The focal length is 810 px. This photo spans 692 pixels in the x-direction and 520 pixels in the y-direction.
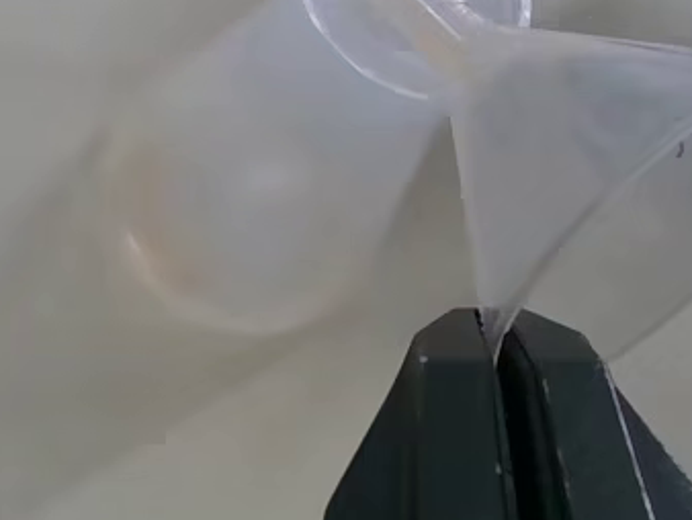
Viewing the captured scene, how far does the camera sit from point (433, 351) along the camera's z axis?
0.077 metres

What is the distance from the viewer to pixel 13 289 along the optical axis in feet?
0.745

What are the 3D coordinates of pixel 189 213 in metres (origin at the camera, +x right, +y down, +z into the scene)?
(-0.047, -0.014, 0.249)

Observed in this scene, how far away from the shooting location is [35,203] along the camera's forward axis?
236 mm

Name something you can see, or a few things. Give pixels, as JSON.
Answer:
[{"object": "funnel", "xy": [643, 177]}]

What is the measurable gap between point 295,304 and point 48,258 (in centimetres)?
7.1

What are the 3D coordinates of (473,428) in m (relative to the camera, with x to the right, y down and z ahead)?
(0.011, 0.014, 0.067)

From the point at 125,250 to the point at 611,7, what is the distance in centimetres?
22.8

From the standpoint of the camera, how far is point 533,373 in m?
0.072

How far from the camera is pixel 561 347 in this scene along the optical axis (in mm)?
78

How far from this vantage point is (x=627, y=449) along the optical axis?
0.065m

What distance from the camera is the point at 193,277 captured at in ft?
0.801

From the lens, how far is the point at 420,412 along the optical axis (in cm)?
6.9
